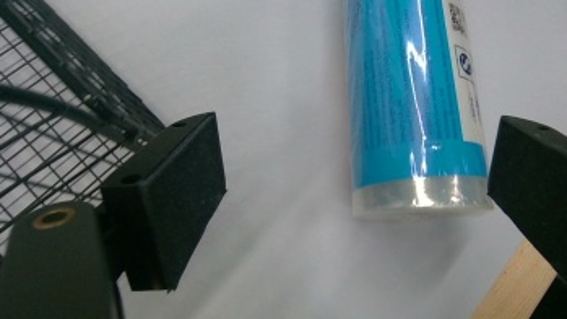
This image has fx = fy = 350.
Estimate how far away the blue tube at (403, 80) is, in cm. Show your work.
Real size ~ 5.4 cm
Opposite edges: (350, 83), (473, 78)
Size in the image = sqrt((473 - 350)**2 + (83 - 78)**2) = 123 px
Depth = focal length * real size / size in the image = 350 * 5.4 / 123 = 15.4 cm
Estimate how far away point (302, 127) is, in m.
0.20
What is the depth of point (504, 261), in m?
0.18
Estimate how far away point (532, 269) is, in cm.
18.1
